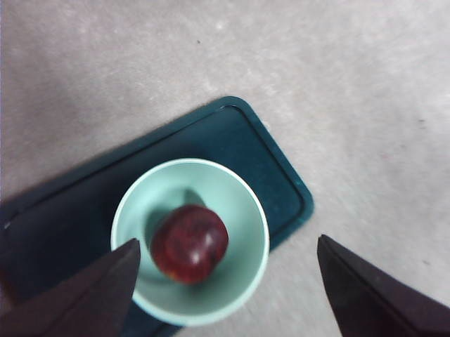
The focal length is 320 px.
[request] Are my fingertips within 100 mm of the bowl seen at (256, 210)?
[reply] No
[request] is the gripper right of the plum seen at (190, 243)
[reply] Yes
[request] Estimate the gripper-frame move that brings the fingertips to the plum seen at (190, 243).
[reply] Left 31 mm; down 68 mm; forward 102 mm
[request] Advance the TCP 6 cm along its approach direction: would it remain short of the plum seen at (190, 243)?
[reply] Yes
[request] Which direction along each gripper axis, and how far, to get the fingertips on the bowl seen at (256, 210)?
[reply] Right 21 mm; down 59 mm; forward 138 mm
